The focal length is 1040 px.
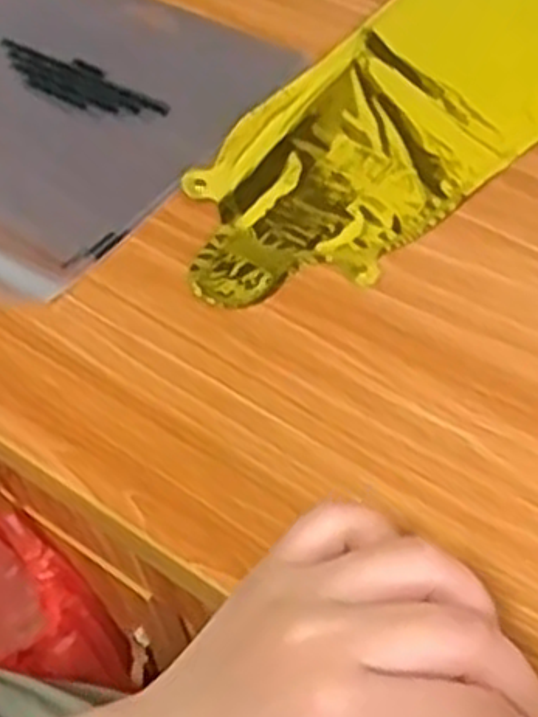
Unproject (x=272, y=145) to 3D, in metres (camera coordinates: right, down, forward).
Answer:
(0.002, -0.099, 0.486)

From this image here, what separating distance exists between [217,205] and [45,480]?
0.147 metres

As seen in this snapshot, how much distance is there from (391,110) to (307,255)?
103mm

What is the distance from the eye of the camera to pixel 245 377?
41.2 centimetres

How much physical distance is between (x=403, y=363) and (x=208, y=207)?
0.123 m

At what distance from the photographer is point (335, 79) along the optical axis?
0.516m

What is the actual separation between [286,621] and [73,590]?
339mm

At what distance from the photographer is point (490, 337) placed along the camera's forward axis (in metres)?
0.409

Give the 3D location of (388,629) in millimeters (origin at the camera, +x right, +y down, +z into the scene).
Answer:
(33, 74, 286)

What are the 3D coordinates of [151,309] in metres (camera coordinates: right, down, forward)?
(-0.049, -0.020, 0.439)

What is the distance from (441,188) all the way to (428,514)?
0.166 meters

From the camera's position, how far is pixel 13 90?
1.791ft

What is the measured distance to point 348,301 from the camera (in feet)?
1.411

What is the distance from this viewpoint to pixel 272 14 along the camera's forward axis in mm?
571

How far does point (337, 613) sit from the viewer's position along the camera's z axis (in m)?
0.292

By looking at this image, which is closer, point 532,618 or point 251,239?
point 532,618

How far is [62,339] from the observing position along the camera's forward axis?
433 millimetres

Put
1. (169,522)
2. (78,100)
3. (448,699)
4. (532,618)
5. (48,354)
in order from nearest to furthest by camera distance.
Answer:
1. (448,699)
2. (532,618)
3. (169,522)
4. (48,354)
5. (78,100)

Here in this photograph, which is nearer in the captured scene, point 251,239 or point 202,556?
point 202,556

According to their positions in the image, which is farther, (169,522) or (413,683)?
(169,522)

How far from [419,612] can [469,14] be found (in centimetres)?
35.8

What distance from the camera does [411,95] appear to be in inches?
19.96

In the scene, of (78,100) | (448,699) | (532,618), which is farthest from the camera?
(78,100)
